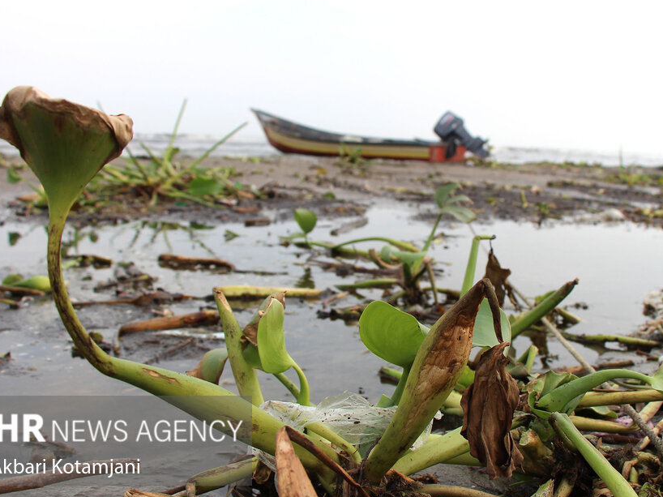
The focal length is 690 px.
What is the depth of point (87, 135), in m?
0.46
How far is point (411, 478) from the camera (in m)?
0.53
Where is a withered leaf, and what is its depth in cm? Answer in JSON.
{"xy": [492, 413], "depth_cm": 48.1}
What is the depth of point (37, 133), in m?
0.45
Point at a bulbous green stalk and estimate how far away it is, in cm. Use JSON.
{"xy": [160, 377], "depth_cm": 49.1}
